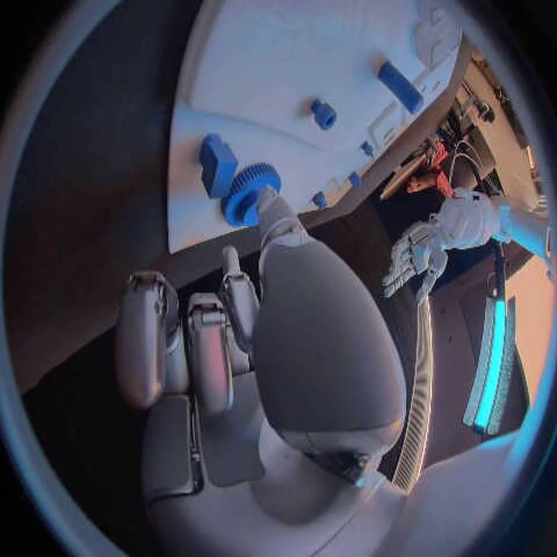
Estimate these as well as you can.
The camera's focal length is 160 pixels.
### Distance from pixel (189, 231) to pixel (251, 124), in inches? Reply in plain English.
I'd say 3.6 inches.

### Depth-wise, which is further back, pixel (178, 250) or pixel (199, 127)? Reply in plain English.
It's pixel (178, 250).

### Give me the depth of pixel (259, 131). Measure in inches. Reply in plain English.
It's roughly 3.5 inches from the lens.

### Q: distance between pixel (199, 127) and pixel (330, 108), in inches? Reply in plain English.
That's roughly 3.2 inches.

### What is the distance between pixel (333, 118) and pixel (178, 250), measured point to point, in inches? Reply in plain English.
Roughly 6.3 inches.

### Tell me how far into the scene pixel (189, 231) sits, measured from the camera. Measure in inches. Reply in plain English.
Estimated at 5.1 inches.

